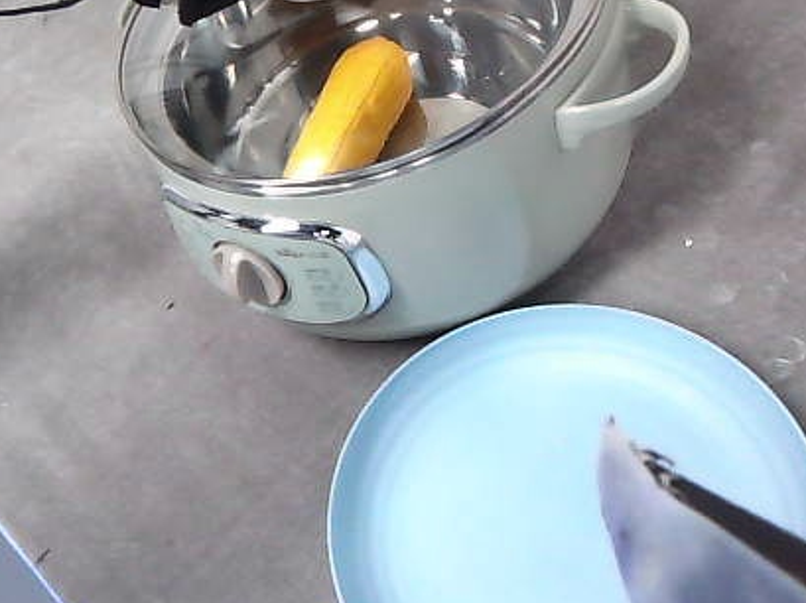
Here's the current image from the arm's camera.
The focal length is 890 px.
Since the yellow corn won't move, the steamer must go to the left in the image to meet it.
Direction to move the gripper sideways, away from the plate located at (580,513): left.
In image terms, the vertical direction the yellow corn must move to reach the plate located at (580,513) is down.
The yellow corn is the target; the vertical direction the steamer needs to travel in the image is up.
